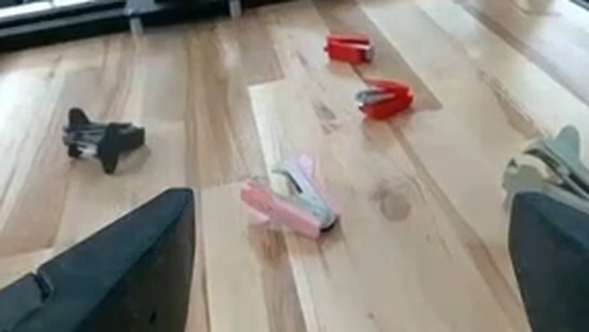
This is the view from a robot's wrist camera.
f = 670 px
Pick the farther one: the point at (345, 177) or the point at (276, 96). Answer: The point at (276, 96)
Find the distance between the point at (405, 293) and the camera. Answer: 33.2 cm
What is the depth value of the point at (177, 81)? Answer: 59.5 cm
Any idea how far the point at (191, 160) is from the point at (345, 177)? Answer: 11.4 cm
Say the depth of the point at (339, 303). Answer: 33.3 cm
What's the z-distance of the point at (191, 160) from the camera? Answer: 47.4 cm
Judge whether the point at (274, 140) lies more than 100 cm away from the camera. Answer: No
